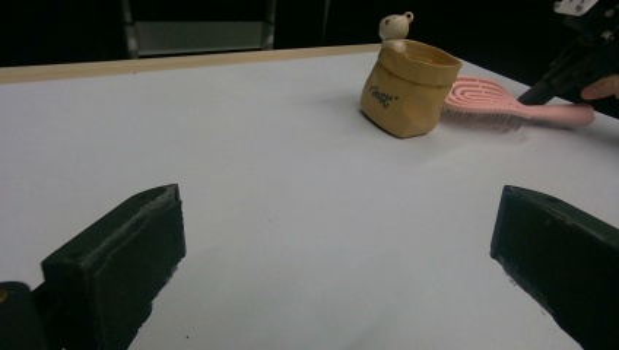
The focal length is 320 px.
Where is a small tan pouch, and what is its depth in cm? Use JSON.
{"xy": [413, 76], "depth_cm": 28.5}
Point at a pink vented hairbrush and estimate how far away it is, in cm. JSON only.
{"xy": [481, 105], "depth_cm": 36.7}
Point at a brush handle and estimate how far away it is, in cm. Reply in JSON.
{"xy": [570, 114], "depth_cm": 40.2}
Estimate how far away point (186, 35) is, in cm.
157.8
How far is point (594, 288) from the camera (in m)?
0.063
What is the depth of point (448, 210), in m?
0.245
